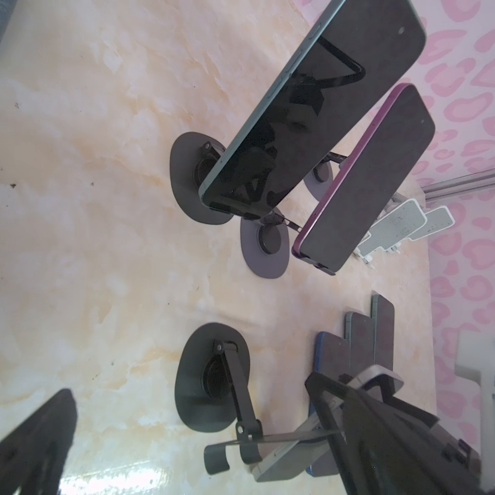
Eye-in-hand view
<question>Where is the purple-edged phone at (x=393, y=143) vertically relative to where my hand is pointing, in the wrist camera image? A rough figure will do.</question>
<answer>0.06 meters up</answer>
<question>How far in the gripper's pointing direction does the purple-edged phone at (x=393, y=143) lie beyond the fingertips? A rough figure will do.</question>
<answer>0.17 meters</answer>
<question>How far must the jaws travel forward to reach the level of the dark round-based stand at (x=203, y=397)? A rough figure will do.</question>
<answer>0.09 meters</answer>
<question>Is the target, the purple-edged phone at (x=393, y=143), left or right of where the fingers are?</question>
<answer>Right</answer>
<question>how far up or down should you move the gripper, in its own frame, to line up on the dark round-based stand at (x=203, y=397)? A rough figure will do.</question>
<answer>0.12 meters down</answer>
